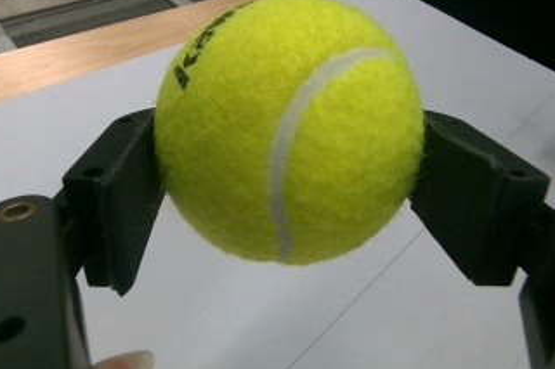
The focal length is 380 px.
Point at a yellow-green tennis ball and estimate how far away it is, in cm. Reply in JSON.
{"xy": [288, 115], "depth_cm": 7.7}
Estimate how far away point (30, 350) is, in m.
0.047
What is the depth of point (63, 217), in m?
0.077
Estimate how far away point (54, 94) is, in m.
0.329
